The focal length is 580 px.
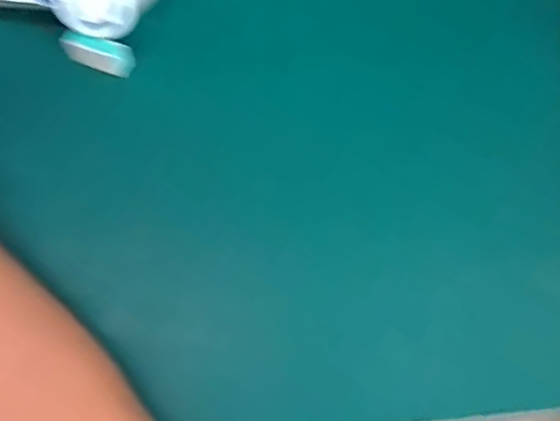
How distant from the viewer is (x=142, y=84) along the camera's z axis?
0.577 meters

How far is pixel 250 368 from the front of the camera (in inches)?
26.03

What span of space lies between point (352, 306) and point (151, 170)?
0.851 ft

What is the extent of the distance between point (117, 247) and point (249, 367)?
19.2 cm

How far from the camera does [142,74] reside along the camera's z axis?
0.575 metres

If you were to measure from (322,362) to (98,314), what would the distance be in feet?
0.795

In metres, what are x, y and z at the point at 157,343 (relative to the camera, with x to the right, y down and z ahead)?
(-0.131, 0.138, 0.652)

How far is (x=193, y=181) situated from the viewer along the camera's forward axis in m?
0.633

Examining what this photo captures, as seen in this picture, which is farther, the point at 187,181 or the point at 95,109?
the point at 187,181

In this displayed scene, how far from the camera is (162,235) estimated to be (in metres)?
0.636

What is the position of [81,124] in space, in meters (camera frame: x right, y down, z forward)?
(-0.196, -0.086, 0.568)

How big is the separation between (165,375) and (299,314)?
15.5 centimetres

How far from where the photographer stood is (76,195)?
0.593 meters

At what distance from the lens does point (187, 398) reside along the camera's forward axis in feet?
2.129

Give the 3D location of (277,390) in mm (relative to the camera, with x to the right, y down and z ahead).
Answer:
(-3, 188, 661)

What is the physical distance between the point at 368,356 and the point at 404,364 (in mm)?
39

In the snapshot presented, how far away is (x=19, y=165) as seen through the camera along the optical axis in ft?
1.827

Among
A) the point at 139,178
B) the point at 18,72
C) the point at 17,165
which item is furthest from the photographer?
the point at 139,178

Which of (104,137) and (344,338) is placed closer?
(104,137)

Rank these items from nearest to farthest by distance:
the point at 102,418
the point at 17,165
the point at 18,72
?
the point at 102,418
the point at 18,72
the point at 17,165

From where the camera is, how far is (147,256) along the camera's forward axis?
25.00 inches

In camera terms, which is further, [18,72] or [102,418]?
[18,72]

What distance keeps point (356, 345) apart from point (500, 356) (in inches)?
5.79
